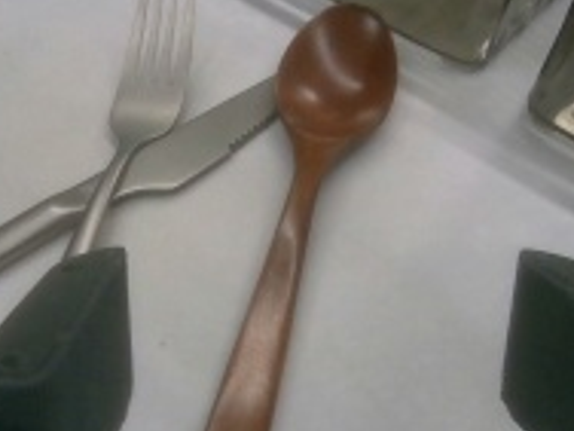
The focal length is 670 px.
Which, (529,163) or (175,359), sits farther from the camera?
(529,163)

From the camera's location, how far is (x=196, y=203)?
0.209 meters

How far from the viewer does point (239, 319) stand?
7.28 inches

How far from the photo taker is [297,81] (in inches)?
8.87

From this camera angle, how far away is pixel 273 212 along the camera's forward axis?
0.210 metres

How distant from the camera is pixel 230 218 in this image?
0.207 m

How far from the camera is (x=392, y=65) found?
0.235 metres

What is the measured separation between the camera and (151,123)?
224mm

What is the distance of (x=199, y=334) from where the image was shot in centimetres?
18.1

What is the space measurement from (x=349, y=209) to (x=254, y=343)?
60 millimetres

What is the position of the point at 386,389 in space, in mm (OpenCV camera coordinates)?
(26, 46, 174)

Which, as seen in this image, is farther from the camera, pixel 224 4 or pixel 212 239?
pixel 224 4

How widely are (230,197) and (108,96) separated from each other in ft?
0.214

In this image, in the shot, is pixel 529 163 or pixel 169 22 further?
pixel 169 22

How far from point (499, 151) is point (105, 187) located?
132 millimetres

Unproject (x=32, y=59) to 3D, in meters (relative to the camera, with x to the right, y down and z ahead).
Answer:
(-0.096, -0.059, 0.249)

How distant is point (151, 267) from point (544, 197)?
5.05 inches
